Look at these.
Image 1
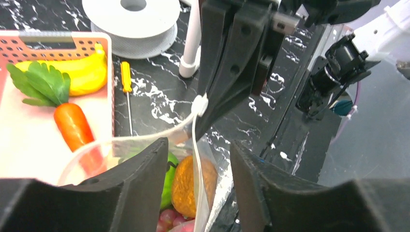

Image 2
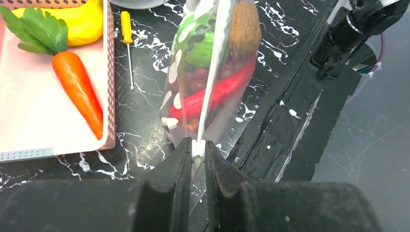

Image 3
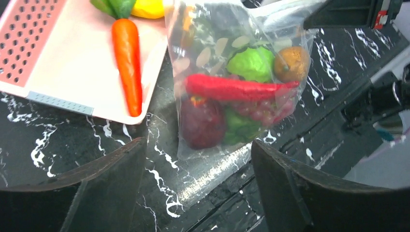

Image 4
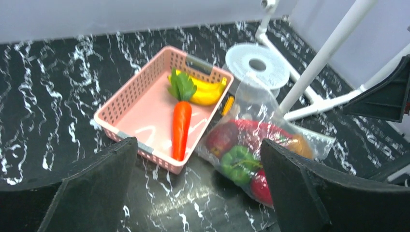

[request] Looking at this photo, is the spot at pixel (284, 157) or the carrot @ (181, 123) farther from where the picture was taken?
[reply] the carrot @ (181, 123)
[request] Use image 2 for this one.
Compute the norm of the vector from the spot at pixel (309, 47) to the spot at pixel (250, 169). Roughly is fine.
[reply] 31cm
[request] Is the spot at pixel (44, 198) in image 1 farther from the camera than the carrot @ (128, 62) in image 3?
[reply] no
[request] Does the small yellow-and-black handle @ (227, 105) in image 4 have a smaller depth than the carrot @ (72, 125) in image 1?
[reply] no
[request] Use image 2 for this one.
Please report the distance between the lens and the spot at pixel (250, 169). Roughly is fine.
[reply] 37cm
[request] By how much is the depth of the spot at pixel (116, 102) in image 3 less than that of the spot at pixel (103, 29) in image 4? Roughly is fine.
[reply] 32cm
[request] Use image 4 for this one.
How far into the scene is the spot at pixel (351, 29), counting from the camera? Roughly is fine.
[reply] 33cm
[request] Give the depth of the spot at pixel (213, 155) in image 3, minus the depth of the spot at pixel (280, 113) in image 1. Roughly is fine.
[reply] -10cm
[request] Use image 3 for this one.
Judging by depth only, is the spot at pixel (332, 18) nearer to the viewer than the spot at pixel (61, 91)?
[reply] yes
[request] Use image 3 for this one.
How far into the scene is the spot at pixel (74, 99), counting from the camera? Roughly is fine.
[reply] 34cm
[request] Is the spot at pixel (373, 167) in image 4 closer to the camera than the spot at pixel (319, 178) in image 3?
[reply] no
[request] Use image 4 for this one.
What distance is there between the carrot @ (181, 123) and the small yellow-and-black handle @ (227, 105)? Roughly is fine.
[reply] 15cm
